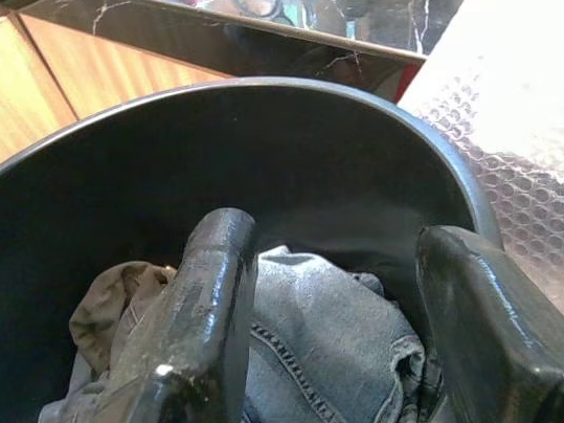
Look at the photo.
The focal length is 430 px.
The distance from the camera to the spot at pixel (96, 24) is 32.6 inches.
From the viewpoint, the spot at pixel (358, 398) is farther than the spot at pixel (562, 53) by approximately 3.6 inches.
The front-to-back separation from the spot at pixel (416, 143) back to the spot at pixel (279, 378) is 3.7 inches.
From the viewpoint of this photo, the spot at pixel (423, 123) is 8.3 inches away.
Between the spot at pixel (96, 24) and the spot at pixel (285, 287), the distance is 28.9 inches.
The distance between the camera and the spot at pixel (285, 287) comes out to 13.7 inches.
